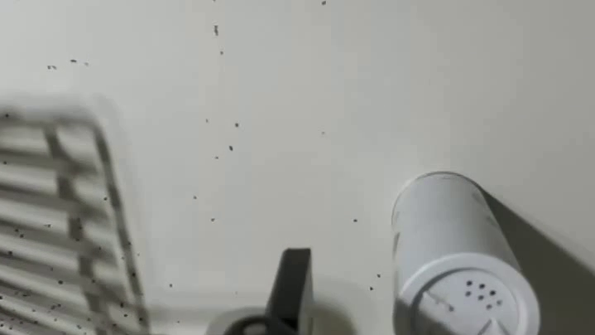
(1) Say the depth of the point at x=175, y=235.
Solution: 10.7 inches
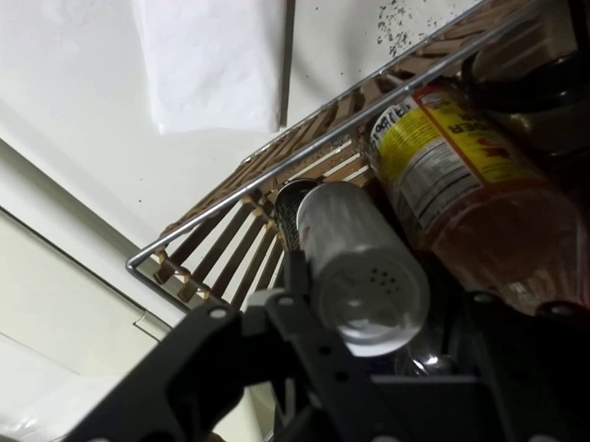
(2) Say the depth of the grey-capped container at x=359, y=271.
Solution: 5.8 inches
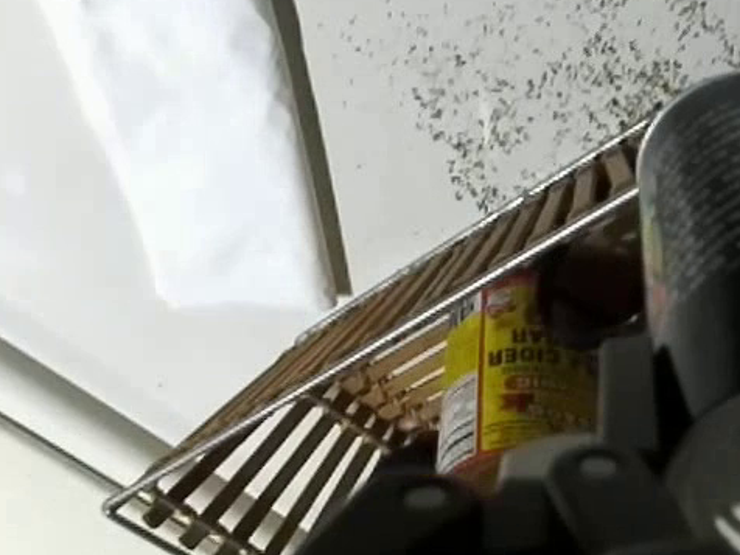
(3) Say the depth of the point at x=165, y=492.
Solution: 21.2 inches
